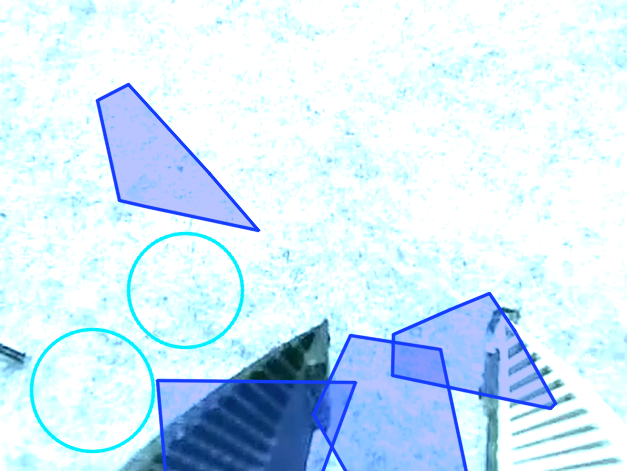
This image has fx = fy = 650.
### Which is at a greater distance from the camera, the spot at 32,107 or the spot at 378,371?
the spot at 32,107

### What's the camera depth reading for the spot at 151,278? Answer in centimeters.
approx. 14.3 centimetres

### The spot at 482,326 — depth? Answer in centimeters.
approx. 13.1 centimetres

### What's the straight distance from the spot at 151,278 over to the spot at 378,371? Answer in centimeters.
approx. 5.3 centimetres

